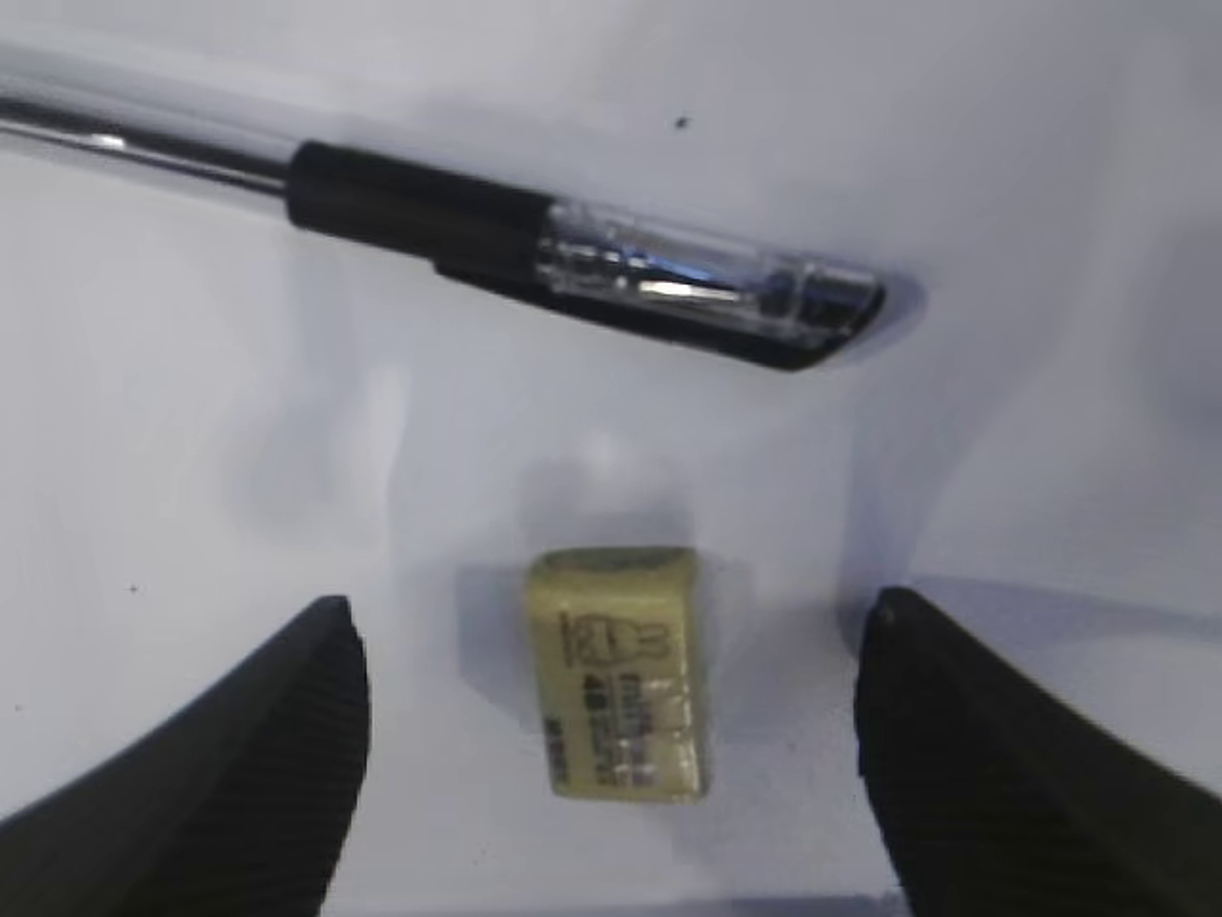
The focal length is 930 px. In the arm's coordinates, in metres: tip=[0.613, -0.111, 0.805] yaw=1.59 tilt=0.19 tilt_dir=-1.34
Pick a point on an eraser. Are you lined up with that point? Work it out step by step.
Eraser: at (621, 667)
Going straight down, the gripper lands at: (605, 617)
Gap right in the picture ≈ 0.003 m
Gap up in the picture ≈ -0.005 m
Picture right, in the arm's axes = (cos(yaw), sin(yaw)) = (cos(1.59), sin(1.59)) = (-0.019, 1.000)
Picture up, in the arm's axes = (-sin(yaw), cos(yaw)) = (-1.000, -0.019)
Move = gap right × picture right + gap up × picture up = 0.003 × (-0.019, 1.000) + (-0.005) × (-1.000, -0.019) = (0.005, 0.003) m
New position = tip + move = (0.613, -0.111) + (0.005, 0.003) = (0.618, -0.108) m
Length of the move = √(0.005² + 0.003²) = 0.006 m
Lined up (within 0.02 m)? 0.006 < 0.02, so yes
